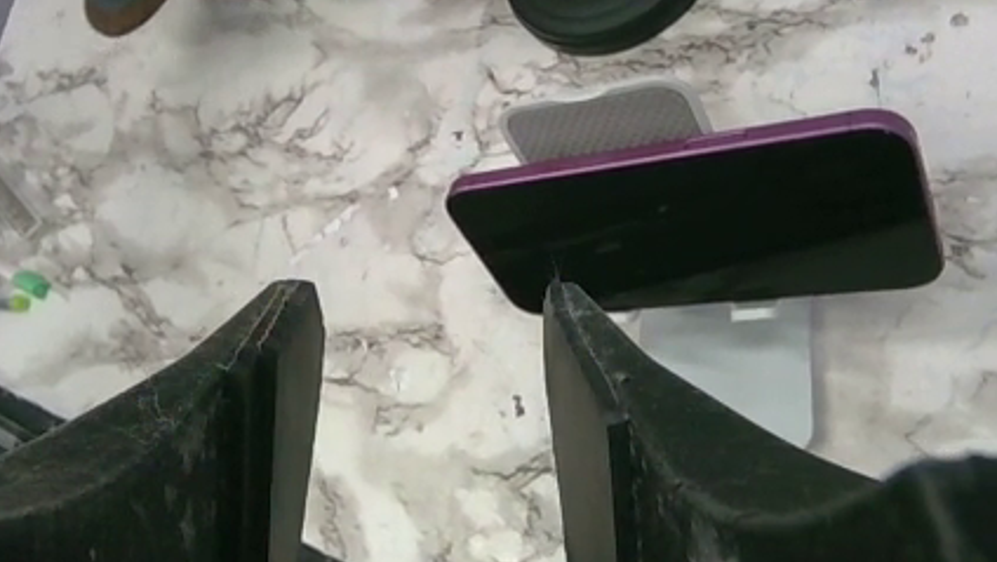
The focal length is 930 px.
Operator: Panning which way, right or left, would be a mistake if you want the low white stand at (704, 360) centred in the shot?
Robot: Left
Operator: Dragging the purple phone to the right in the image: toward the centre or away from the centre?
Robot: Away from the centre
Operator: If this photo were rotated 180 degrees, would the low white stand at (704, 360) end up right of centre?
Robot: No
